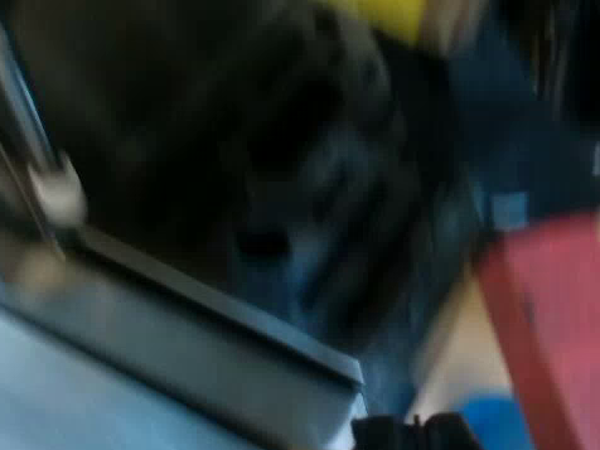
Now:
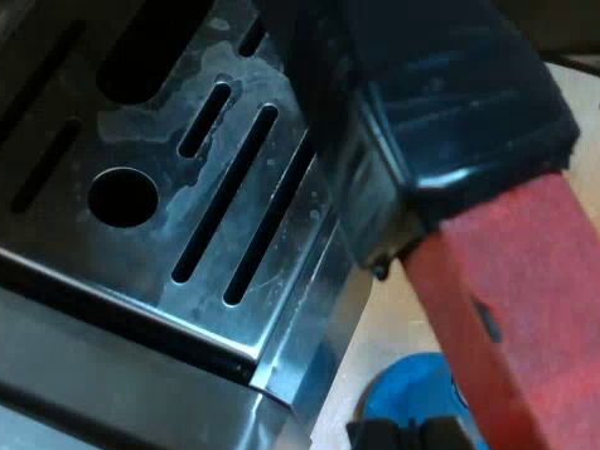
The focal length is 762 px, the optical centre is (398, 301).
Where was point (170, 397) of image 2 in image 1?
[289, 393]
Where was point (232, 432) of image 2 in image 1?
[339, 428]
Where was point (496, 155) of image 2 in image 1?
moved
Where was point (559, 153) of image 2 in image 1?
moved
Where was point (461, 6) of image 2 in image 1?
moved
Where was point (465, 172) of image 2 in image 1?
moved
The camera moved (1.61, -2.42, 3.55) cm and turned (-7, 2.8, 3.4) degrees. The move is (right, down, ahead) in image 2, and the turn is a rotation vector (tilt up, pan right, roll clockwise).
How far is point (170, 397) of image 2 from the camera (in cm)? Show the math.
In image 1: (289, 393)
Lens distortion: small
Without the rotation = (289, 393) rotated by (7, -2.8, -3.4) degrees = (255, 307)
Disparity in y = 307 - 397 = -90 px
Pixels from centre = 307 - 301 = 6 px
Depth = (focal length * move down - pixels from centre * move ahead) / disparity = (762 * (-2.42) - 6 * 3.55) / (-90) = (-1844.04 - 21.3) / (-90) = -1865.34 / (-90) = 20.7 cm
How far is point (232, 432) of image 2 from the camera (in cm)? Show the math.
In image 1: (339, 428)
Lens distortion: small
Without the rotation = (339, 428) rotated by (7, -2.8, -3.4) degrees = (307, 339)
Disparity in y = 339 - 432 = -93 px
Pixels from centre = 339 - 301 = 38 px
Depth = (focal length * move down - pixels from centre * move ahead) / disparity = (762 * (-2.42) - 38 * 3.55) / (-93) = (-1844.04 - 134.9) / (-93) = -1978.94 / (-93) = 21.3 cm
